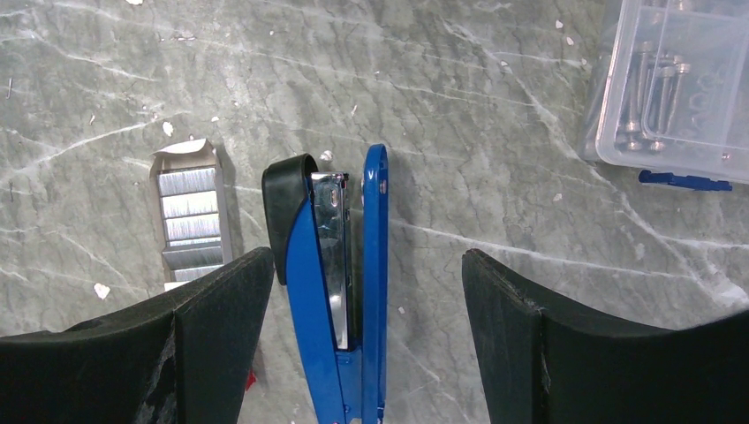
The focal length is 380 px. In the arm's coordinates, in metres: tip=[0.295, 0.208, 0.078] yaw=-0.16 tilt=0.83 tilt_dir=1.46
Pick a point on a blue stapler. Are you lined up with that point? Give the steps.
Blue stapler: at (339, 305)
Where the gripper would land, going straight down: (374, 246)
Error right in the image ≈ -0.019 m
Error up in the image ≈ -0.032 m
Image right, in the arm's axes = (cos(yaw), sin(yaw)) = (cos(-0.16), sin(-0.16)) = (0.987, -0.159)
Image up, in the arm's axes = (-sin(yaw), cos(yaw)) = (0.159, 0.987)
Move = error right · image right + error up · image up = -0.019 · (0.987, -0.159) + (-0.032) · (0.159, 0.987) = (-0.024, -0.029) m
Goal = tip + move = (0.295, 0.208) + (-0.024, -0.029) = (0.271, 0.179) m
Length of the move = √((-0.024)² + (-0.029)²) = 0.038 m
Lined up (within 0.02 m)? 0.038 ≥ 0.02, so no
